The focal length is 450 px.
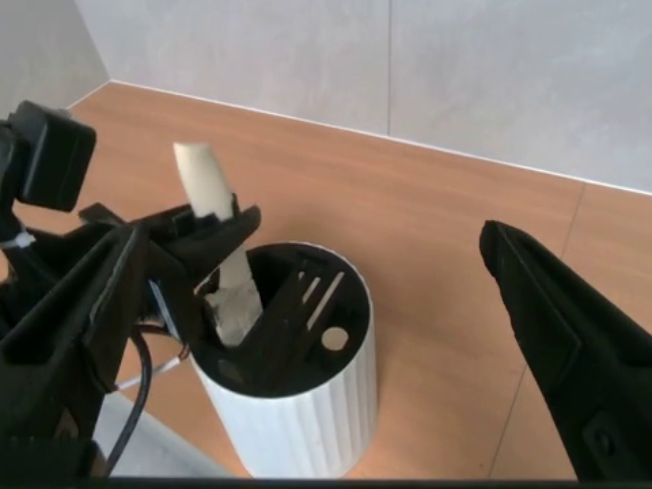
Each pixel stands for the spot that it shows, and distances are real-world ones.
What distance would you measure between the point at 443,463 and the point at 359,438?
0.10m

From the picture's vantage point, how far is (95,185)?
81.9 cm

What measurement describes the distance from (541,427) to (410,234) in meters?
0.30

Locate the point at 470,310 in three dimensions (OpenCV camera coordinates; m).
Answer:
(0.179, 0.083, 0.576)

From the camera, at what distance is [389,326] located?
0.57 meters

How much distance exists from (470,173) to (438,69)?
0.17 m

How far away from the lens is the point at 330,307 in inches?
13.83

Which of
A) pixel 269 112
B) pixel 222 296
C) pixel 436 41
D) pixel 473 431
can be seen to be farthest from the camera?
pixel 269 112

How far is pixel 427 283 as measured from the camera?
60.9cm

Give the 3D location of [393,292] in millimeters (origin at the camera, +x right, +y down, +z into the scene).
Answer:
(87, 64, 602)

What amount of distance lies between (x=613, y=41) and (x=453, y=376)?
0.46 metres

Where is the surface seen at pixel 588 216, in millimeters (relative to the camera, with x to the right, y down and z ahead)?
(376, -40, 675)

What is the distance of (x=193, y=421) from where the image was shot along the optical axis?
0.49m

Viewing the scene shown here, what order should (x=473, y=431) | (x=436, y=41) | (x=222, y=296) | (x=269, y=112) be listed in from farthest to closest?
1. (x=269, y=112)
2. (x=436, y=41)
3. (x=473, y=431)
4. (x=222, y=296)

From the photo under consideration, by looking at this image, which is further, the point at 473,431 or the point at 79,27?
the point at 79,27

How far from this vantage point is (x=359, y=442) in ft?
1.38

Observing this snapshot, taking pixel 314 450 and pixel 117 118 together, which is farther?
pixel 117 118

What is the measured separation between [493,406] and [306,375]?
275 millimetres

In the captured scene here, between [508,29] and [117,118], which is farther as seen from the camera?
[117,118]

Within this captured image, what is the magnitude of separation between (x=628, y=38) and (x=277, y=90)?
0.56 meters

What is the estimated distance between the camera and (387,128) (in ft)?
2.70

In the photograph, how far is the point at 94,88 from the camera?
108.8cm

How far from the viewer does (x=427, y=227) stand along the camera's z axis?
0.68m
